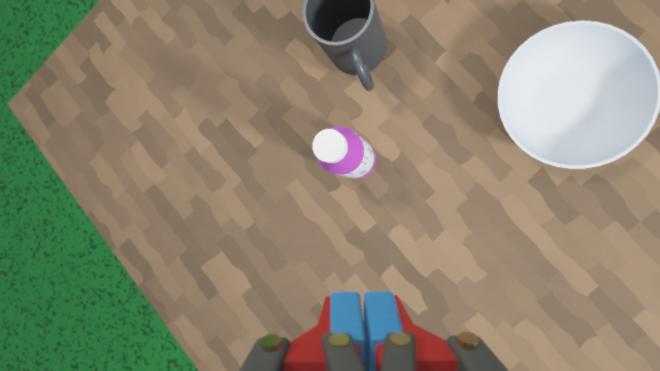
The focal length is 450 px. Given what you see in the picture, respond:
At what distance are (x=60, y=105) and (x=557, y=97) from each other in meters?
0.654

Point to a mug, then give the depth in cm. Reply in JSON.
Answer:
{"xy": [344, 26], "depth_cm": 54.8}

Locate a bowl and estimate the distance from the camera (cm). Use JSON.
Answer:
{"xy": [580, 94], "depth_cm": 48.3}

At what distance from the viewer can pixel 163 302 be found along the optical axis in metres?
0.600

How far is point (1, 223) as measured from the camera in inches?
56.48

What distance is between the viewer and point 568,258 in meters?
0.485

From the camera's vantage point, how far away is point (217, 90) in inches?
23.25

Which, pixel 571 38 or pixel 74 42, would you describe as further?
pixel 74 42

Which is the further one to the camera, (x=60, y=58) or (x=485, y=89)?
(x=60, y=58)

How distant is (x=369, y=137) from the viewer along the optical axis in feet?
1.773

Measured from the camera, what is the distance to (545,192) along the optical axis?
492 millimetres

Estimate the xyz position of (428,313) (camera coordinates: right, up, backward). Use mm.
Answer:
(113, -147, -518)

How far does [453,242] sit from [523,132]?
142 mm

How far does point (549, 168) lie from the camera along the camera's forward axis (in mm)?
492

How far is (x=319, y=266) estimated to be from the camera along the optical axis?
1.806 feet

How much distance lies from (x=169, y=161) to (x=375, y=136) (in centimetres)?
27.8

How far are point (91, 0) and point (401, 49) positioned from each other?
1242 mm

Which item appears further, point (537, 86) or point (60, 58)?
point (60, 58)

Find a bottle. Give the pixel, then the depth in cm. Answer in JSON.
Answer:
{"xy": [343, 153], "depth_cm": 41.2}

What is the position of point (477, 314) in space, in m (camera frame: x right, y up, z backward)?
(0.166, -0.145, -0.505)
